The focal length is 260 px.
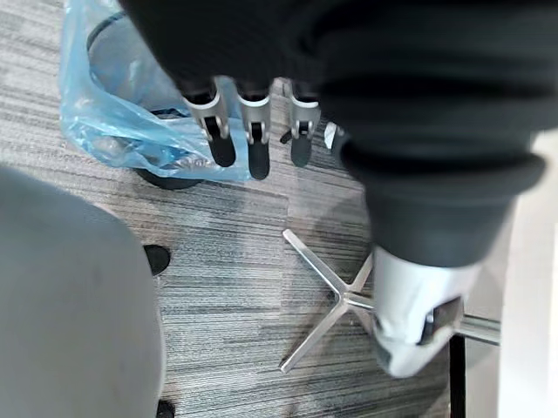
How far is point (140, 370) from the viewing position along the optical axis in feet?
0.513

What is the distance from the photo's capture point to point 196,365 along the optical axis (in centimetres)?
52.5

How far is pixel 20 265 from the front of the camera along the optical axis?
4.43 inches

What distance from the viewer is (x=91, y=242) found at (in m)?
0.159

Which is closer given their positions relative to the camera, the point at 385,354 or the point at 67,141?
the point at 385,354

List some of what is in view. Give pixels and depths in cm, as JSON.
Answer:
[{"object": "blue bag", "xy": [105, 123], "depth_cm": 22.2}]

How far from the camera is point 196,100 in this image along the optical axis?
0.342ft

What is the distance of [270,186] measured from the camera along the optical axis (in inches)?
25.23

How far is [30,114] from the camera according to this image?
1.489ft

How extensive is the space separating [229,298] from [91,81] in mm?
448

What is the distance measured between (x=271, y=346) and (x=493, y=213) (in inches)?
24.80

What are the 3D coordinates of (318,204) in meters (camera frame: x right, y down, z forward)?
(0.085, -0.032, 0.695)

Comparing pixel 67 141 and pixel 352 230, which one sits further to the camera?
pixel 352 230

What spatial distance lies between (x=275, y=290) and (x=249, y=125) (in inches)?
20.62

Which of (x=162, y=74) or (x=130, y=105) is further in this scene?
(x=162, y=74)

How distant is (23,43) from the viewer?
0.459 m

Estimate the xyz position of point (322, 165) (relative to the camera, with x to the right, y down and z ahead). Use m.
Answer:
(0.096, -0.137, 0.712)

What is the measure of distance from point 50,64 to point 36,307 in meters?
0.584
